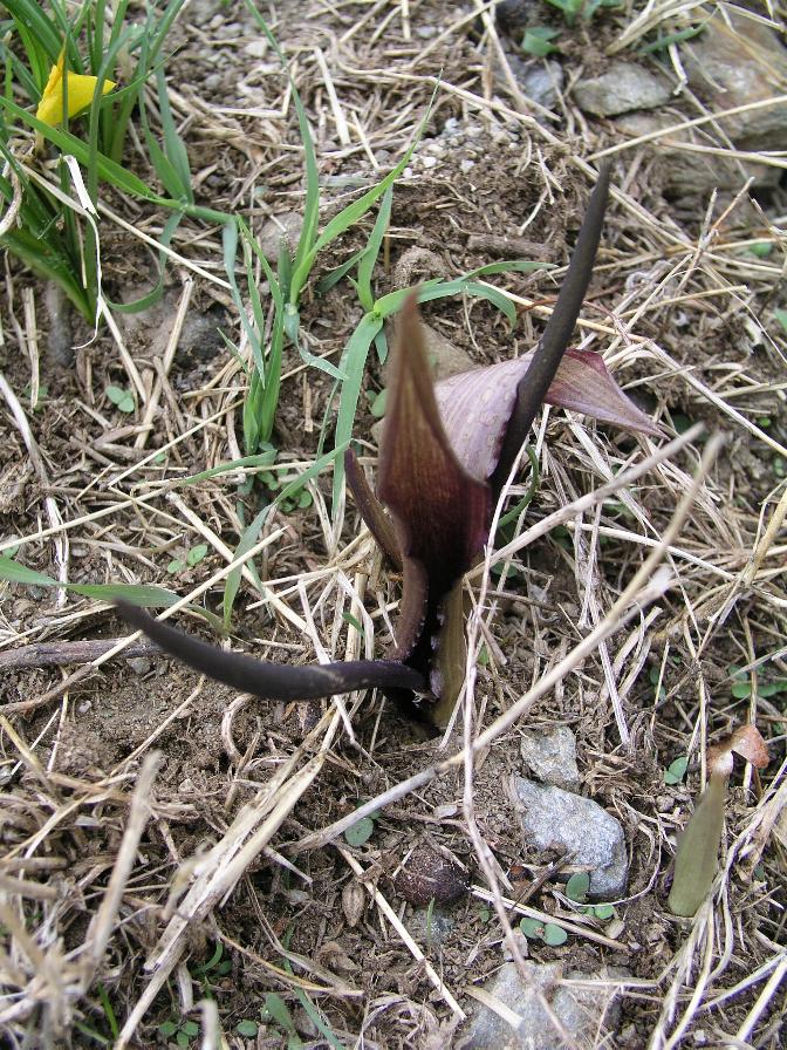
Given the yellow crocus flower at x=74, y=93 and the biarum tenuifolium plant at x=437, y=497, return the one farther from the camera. The yellow crocus flower
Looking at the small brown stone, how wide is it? Approx. 1.8 cm
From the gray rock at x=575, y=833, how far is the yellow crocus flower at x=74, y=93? Approx. 24.9 cm
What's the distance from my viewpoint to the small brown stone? Approx. 31.7 cm
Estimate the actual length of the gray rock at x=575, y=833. Approx. 3.9 cm
